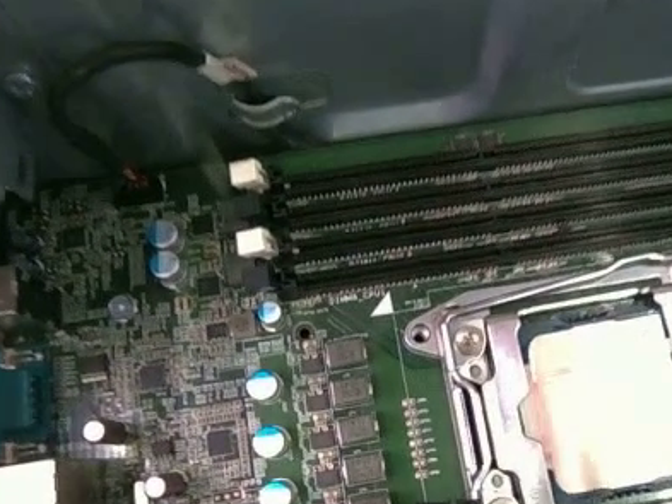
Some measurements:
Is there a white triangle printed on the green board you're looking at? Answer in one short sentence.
Yes, there is a white triangle printed on the board.
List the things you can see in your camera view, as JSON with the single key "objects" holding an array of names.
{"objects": ["green motherboard", "memory slots", "white slot latches", "CPU", "metal CPU socket frame", "capacitors", "black cable", "blue connector", "grey metal case"]}
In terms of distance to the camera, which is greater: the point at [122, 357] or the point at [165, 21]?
point at [122, 357]
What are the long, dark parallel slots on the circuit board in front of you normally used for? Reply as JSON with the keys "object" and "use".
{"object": "memory slots", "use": "holding RAM modules and connecting them to the motherboard"}
